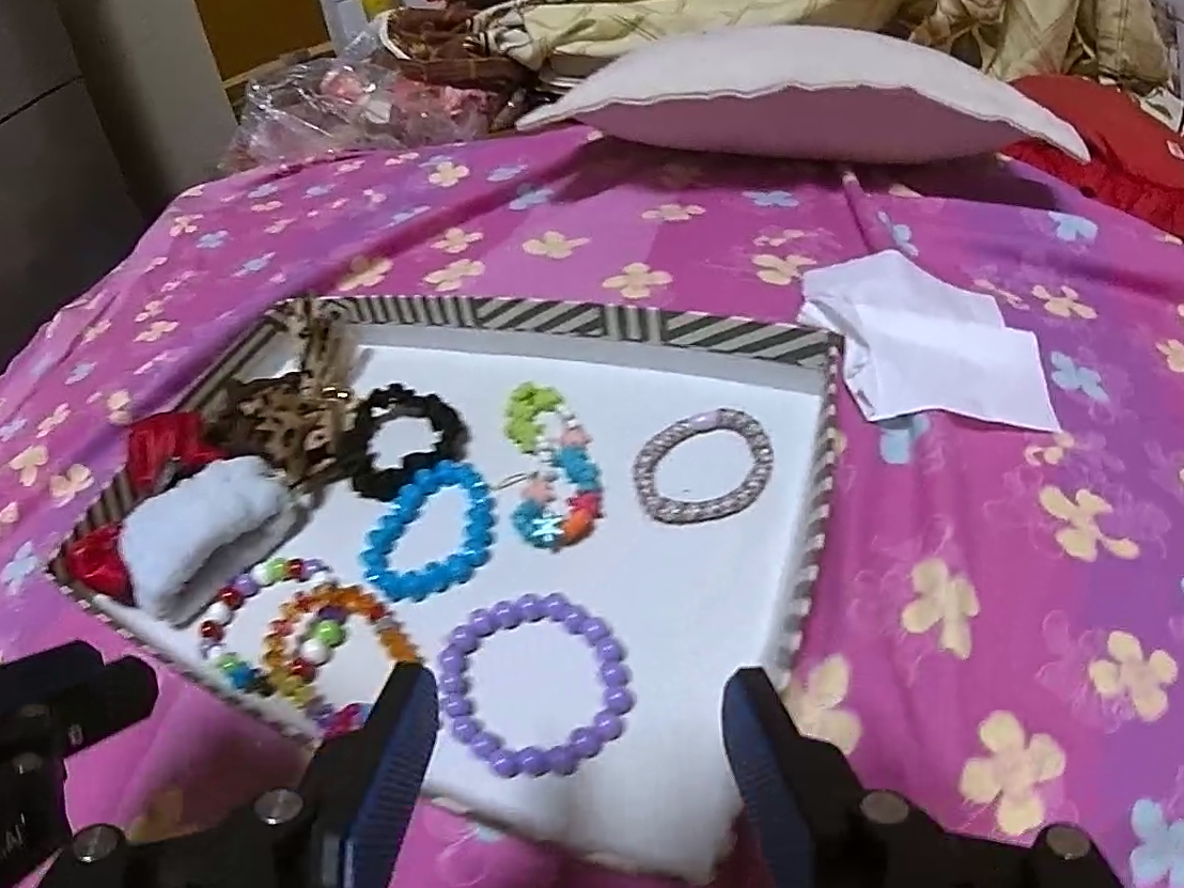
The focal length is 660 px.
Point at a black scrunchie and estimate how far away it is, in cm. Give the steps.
Position in the image: (386, 404)
Endpoints: (344, 467), (449, 406)
Size in pixels = √((449 − 344)² + (467 − 406)²) = 121 px
Actual size ≈ 5.9 cm
Depth = focal length × actual size ÷ size in pixels = 660 × 5.9 ÷ 121 = 32.2 cm
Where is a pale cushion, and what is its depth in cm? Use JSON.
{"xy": [753, 91], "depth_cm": 37.8}
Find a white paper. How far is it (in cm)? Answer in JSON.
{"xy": [925, 346], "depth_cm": 28.0}
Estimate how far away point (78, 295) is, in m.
1.102
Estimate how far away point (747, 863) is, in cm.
16.8
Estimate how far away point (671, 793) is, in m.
0.188
